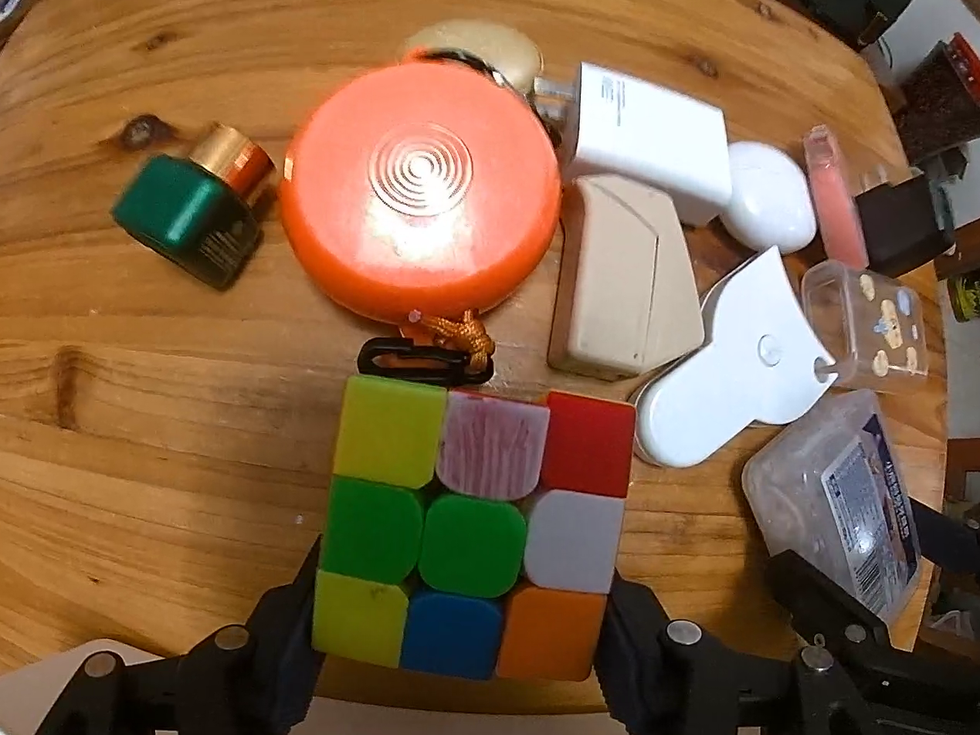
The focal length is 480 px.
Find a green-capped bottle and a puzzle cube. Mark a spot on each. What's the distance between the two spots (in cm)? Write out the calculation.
Green-capped bottle: at (186, 215), depth: about 10.5 cm
Puzzle cube: at (472, 531), depth: about 7.8 cm
Gap in the image plane: about 10.6 cm
Depth gap = 10.5 - 7.8 = 2.7 cm
Straight-line distance = sqrt(gap in the image plane^2 + depth gap^2) = sqrt(10.6^2 + 2.7^2) = 10.9 cm
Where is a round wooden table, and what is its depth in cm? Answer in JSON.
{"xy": [105, 446], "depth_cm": 13.6}
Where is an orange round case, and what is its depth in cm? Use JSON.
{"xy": [422, 191], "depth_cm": 10.1}
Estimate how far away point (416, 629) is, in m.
0.08
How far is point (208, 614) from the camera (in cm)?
13.5
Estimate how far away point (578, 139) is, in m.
0.12
